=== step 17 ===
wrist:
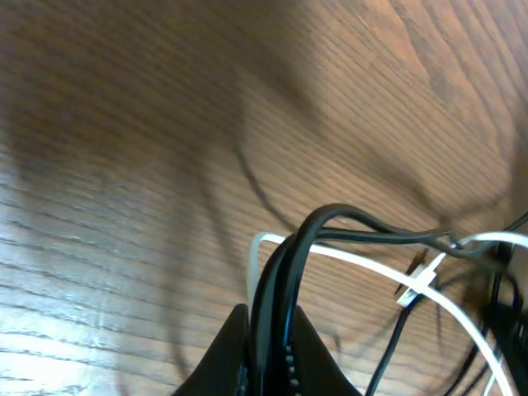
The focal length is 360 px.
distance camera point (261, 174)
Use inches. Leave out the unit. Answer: 5.9
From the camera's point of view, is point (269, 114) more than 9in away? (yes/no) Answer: No.
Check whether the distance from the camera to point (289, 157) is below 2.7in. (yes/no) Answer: No.
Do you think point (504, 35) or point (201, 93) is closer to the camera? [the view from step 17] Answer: point (201, 93)
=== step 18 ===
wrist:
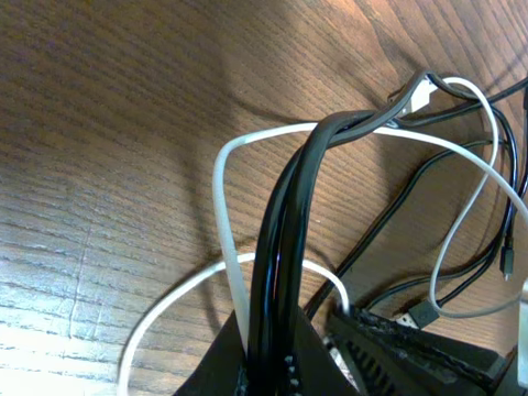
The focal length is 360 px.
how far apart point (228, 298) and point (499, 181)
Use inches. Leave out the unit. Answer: 9.0
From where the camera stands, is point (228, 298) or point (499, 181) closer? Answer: point (228, 298)
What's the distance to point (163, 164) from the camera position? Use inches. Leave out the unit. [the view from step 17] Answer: 5.1
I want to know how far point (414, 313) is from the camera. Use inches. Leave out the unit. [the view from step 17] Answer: 9.2
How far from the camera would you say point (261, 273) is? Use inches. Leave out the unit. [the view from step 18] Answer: 3.1
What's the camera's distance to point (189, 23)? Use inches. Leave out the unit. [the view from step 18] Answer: 5.0
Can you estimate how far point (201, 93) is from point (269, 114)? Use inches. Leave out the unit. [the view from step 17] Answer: 1.2
